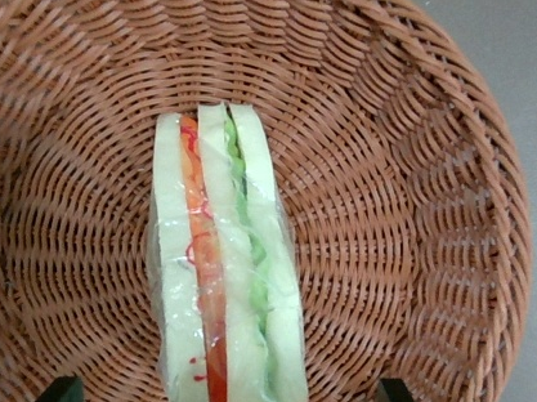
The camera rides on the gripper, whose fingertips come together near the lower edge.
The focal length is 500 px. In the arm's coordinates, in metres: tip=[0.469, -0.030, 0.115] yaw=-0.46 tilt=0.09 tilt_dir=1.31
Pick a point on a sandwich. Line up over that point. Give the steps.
Sandwich: pixel (227, 299)
Going straight down, the gripper lands at: (234, 388)
Gap right in the image ≈ -0.003 m
Gap up in the image ≈ 0.028 m
Image right, in the arm's axes = (cos(yaw), sin(yaw)) = (cos(-0.46), sin(-0.46)) = (0.896, -0.444)
Image up, in the arm's axes = (-sin(yaw), cos(yaw)) = (0.444, 0.896)
Move = gap right × image right + gap up × image up = -0.003 × (0.896, -0.444) + 0.028 × (0.444, 0.896) = (0.010, 0.026) m
Goal = tip + move = (0.469, -0.030) + (0.010, 0.026) = (0.479, -0.004) m
Distance to move = √(0.010² + 0.026²) = 0.028 m
Lined up already (within 0.02 m)? 0.028 ≥ 0.02, so no
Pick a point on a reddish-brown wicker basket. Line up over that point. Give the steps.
Reddish-brown wicker basket: pixel (423, 170)
Going straight down, the gripper lands at: (234, 388)
Gap right in the image ≈ 0.085 m
Gap up in the image ≈ 0.073 m
Image right, in the arm's axes = (cos(yaw), sin(yaw)) = (cos(-0.46), sin(-0.46)) = (0.896, -0.444)
Image up, in the arm's axes = (-sin(yaw), cos(yaw)) = (0.444, 0.896)
Move = gap right × image right + gap up × image up = 0.085 × (0.896, -0.444) + 0.073 × (0.444, 0.896) = (0.109, 0.028) m
Goal = tip + move = (0.469, -0.030) + (0.109, 0.028) = (0.578, -0.002) m
Distance to move = √(0.109² + 0.028²) = 0.113 m
Lined up already (within 0.02 m)? 0.113 ≥ 0.02, so no
